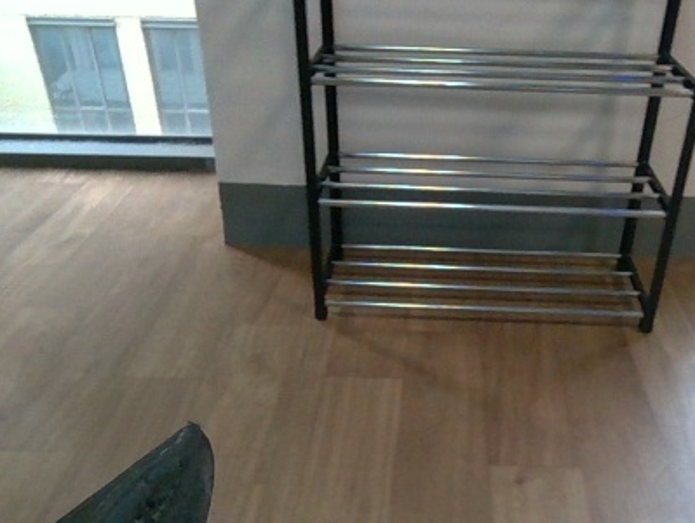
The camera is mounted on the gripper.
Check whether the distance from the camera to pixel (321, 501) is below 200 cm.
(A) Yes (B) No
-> A
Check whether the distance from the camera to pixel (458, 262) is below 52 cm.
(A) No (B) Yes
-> A
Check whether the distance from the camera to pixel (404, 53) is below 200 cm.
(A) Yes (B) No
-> A
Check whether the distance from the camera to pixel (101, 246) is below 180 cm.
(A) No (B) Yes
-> B
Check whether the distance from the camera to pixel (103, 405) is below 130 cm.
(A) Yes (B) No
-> A
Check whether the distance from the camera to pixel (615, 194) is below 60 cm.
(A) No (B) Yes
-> A
